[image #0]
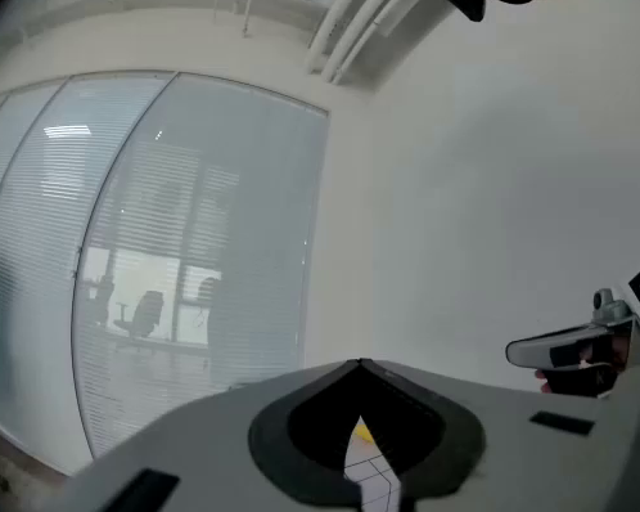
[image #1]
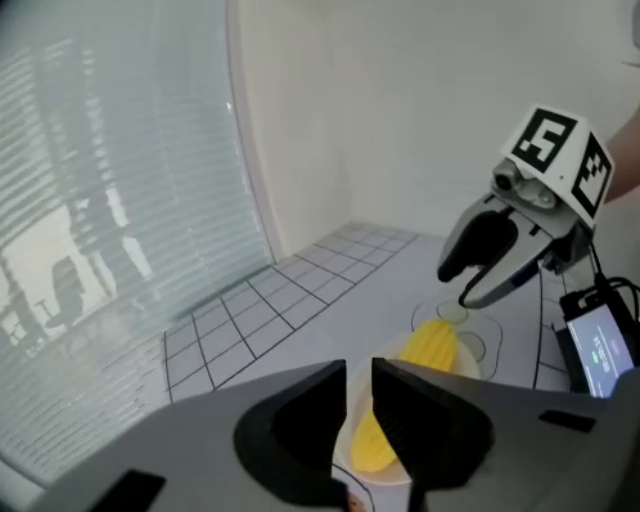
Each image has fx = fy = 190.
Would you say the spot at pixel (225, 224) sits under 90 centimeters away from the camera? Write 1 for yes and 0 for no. 1
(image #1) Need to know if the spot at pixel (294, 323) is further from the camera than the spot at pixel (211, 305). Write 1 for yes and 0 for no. 0
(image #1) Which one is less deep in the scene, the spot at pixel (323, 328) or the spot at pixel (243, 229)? Of the spot at pixel (323, 328) and the spot at pixel (243, 229), the camera is closer to the spot at pixel (323, 328).
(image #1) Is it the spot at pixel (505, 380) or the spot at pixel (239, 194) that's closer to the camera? Of the spot at pixel (505, 380) and the spot at pixel (239, 194), the shallower in depth is the spot at pixel (505, 380).
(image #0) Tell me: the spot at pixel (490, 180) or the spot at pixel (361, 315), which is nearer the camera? When the spot at pixel (490, 180) and the spot at pixel (361, 315) are compared by distance to the camera, the closer is the spot at pixel (490, 180).
